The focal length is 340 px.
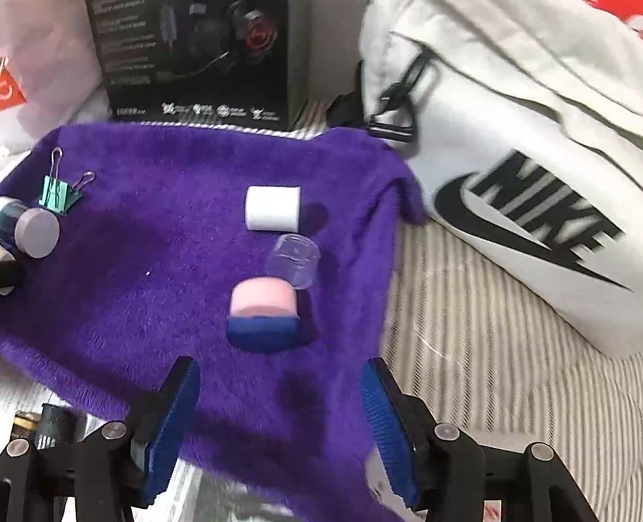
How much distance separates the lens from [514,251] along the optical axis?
7.76 inches

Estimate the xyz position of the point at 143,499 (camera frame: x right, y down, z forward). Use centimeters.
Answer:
(-3.8, 5.3, 5.5)

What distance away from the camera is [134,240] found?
0.209 m

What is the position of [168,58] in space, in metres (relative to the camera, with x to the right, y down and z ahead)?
(-0.137, -0.195, 0.260)

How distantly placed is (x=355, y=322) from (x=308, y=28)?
0.298 m

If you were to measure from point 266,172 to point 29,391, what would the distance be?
22.1cm

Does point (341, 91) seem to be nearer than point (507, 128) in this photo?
No

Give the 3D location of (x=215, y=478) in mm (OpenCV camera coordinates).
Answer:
(-46, 101, 130)

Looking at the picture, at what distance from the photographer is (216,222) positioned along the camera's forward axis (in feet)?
0.735

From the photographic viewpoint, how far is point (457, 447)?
7.0 cm

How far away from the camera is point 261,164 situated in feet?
0.796

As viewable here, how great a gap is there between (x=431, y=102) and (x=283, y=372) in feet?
0.566

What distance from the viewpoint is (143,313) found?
17.6 centimetres

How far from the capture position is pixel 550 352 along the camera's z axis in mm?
188

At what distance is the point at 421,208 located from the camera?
0.760ft

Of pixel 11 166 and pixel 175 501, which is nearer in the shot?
pixel 175 501

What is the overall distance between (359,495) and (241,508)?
0.194 feet

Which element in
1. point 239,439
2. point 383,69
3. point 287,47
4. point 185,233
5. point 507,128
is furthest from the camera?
point 287,47

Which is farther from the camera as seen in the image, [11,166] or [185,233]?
[11,166]

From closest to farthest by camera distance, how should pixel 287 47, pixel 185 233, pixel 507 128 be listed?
pixel 507 128 → pixel 185 233 → pixel 287 47

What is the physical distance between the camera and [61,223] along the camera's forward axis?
0.214 m

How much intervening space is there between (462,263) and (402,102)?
115mm

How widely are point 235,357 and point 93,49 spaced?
0.353m
